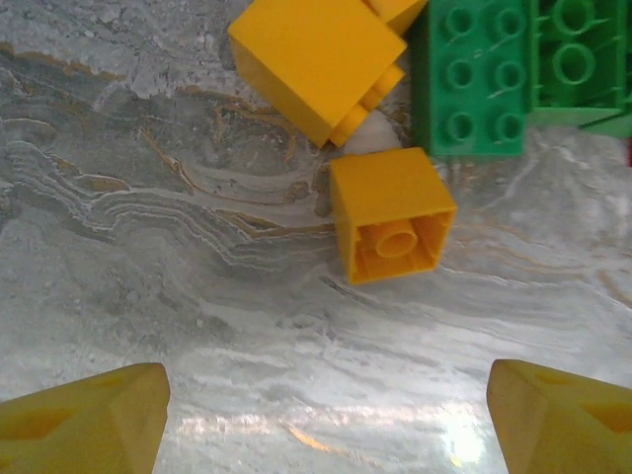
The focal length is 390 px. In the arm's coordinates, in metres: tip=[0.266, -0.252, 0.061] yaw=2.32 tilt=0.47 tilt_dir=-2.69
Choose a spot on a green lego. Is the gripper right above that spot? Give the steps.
Green lego: at (468, 43)
Spot straight below the gripper: (306, 335)
Gap right in the picture ≈ 0.049 m
Gap up in the picture ≈ 0.097 m
Picture right, in the arm's axes = (cos(yaw), sin(yaw)) = (cos(2.32), sin(2.32)) = (-0.681, 0.732)
Picture up, in the arm's axes = (-sin(yaw), cos(yaw)) = (-0.732, -0.681)
Move = gap right * picture right + gap up * picture up = 0.049 * (-0.681, 0.732) + 0.097 * (-0.732, -0.681) = (-0.104, -0.030) m
Goal = tip + move = (0.266, -0.252) + (-0.104, -0.030) = (0.162, -0.282) m
Length of the move = sqrt((-0.104)^2 + (-0.030)^2) = 0.108 m
Lined up (within 0.02 m)? 0.108 >= 0.02, so no
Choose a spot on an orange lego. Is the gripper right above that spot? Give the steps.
Orange lego: at (393, 204)
Spot straight below the gripper: (306, 335)
Gap right in the picture ≈ 0.022 m
Gap up in the picture ≈ 0.045 m
Picture right, in the arm's axes = (cos(yaw), sin(yaw)) = (cos(2.32), sin(2.32)) = (-0.681, 0.732)
Picture up, in the arm's axes = (-sin(yaw), cos(yaw)) = (-0.732, -0.681)
Move = gap right * picture right + gap up * picture up = 0.022 * (-0.681, 0.732) + 0.045 * (-0.732, -0.681) = (-0.048, -0.015) m
Goal = tip + move = (0.266, -0.252) + (-0.048, -0.015) = (0.218, -0.267) m
Length of the move = sqrt((-0.048)^2 + (-0.015)^2) = 0.050 m
Lined up (within 0.02 m)? 0.050 >= 0.02, so no
